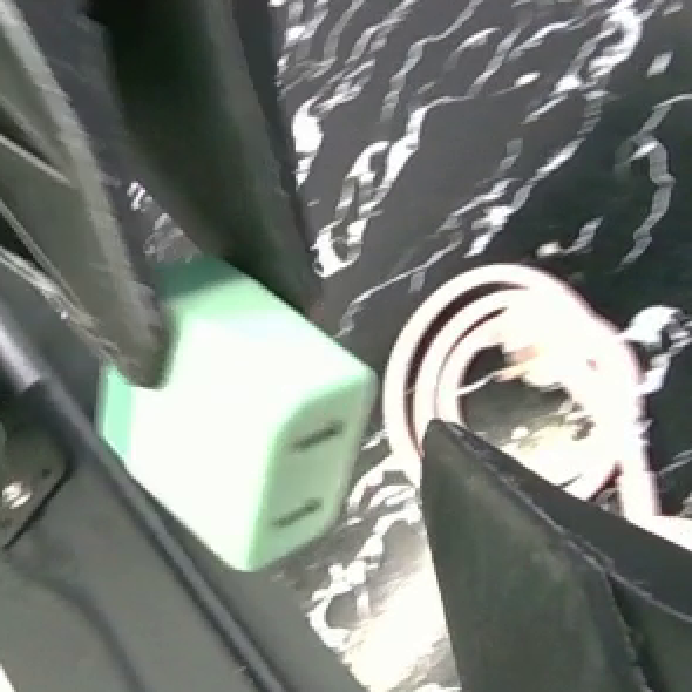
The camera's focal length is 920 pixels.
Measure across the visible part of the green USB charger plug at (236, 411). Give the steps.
Actual span ≈ 4.2 cm
Edge pixels: (165, 504), (307, 320)
Apparent span = √((307 - 165)² + (504 - 320)²) = 232 px
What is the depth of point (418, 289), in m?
0.438
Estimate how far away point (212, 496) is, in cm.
15.6
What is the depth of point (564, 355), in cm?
37.6
